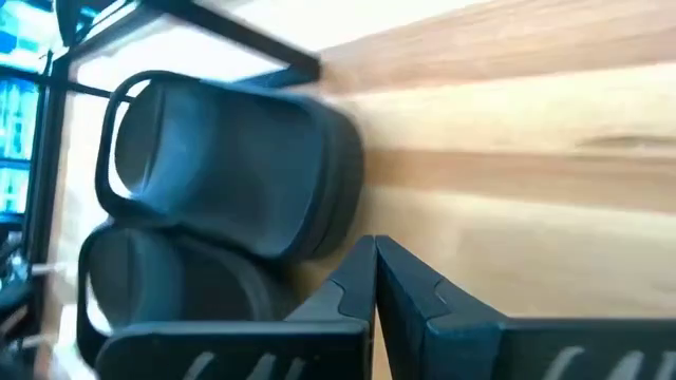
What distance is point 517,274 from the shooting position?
0.397ft

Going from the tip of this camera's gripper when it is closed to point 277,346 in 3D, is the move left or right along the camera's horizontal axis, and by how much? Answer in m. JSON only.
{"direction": "left", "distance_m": 0.017}

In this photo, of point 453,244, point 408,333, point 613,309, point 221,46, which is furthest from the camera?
point 221,46

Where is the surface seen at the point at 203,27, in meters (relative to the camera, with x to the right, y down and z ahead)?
(-0.060, -0.069, 0.144)

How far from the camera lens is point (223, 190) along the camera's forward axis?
0.192 m

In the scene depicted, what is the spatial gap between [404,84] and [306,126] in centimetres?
4.8

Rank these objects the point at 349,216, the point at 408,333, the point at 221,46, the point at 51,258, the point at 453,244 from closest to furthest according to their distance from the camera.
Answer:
the point at 408,333
the point at 453,244
the point at 349,216
the point at 221,46
the point at 51,258

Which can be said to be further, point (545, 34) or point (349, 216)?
point (349, 216)

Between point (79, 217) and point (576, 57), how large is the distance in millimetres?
520

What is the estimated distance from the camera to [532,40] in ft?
0.403

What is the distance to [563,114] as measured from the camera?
0.379ft

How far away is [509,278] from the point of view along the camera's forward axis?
12.2 centimetres

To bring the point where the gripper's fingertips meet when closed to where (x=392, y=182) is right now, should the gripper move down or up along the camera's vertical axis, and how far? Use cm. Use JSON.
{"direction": "up", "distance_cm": 2.3}

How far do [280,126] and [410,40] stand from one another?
73mm

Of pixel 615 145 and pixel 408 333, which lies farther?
pixel 615 145

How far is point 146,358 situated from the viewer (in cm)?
3.6

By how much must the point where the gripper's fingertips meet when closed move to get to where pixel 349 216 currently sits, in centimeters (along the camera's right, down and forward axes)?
(-0.8, -0.6, 5.5)

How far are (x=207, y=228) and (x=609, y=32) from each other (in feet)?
0.643

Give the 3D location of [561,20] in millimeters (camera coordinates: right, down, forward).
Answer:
(76, -59, 118)

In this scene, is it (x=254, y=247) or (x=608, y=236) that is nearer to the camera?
(x=608, y=236)

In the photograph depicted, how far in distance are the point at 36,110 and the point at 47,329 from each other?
339 millimetres

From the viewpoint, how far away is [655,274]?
0.099 metres

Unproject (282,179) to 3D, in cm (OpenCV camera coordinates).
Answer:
(-3.0, -0.6, 16.7)

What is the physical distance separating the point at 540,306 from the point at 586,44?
89 millimetres

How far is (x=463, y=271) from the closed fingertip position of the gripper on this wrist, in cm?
4.4

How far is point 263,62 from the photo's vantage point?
0.219 metres

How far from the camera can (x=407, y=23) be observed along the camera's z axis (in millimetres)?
155
